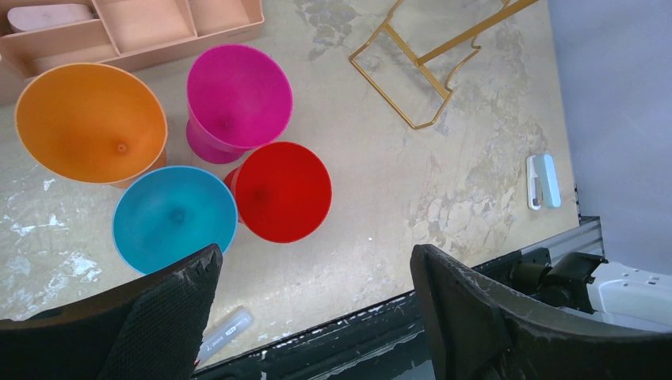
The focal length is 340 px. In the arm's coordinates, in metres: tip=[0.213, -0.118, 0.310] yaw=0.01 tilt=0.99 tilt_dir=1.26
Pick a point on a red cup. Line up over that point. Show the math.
Red cup: at (278, 184)
Spot straight below the gripper: (256, 237)
Error right in the image ≈ 0.036 m
Error up in the image ≈ 0.052 m
Image right, in the arm's axes = (cos(yaw), sin(yaw)) = (cos(0.01), sin(0.01)) = (1.000, 0.010)
Image up, in the arm's axes = (-sin(yaw), cos(yaw)) = (-0.010, 1.000)
Move = error right · image right + error up · image up = 0.036 · (1.000, 0.010) + 0.052 · (-0.010, 1.000) = (0.035, 0.052) m
Target = tip + move = (0.213, -0.118) + (0.035, 0.052) = (0.248, -0.066) m
Distance to move = √(0.035² + 0.052²) = 0.063 m
Already lined up (within 0.02 m)? 0.063 ≥ 0.02, so no
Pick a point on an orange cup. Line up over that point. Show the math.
Orange cup: at (89, 116)
Spot straight below the gripper: (256, 237)
Error right in the image ≈ -0.127 m
Error up in the image ≈ 0.097 m
Image right, in the arm's axes = (cos(yaw), sin(yaw)) = (cos(0.01), sin(0.01)) = (1.000, 0.010)
Image up, in the arm's axes = (-sin(yaw), cos(yaw)) = (-0.010, 1.000)
Move = error right · image right + error up · image up = -0.127 · (1.000, 0.010) + 0.097 · (-0.010, 1.000) = (-0.128, 0.096) m
Target = tip + move = (0.213, -0.118) + (-0.128, 0.096) = (0.085, -0.022) m
Distance to move = √((-0.128)² + 0.096²) = 0.160 m
Already lined up (within 0.02 m)? 0.160 ≥ 0.02, so no
